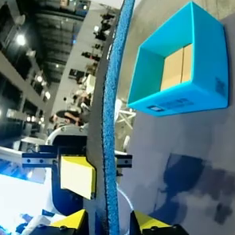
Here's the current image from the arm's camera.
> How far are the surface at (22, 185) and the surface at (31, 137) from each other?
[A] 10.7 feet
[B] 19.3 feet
B
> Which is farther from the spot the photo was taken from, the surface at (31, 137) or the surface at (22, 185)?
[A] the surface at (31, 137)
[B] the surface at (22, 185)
A
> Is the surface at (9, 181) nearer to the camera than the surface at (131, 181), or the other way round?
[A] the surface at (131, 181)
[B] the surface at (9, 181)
A
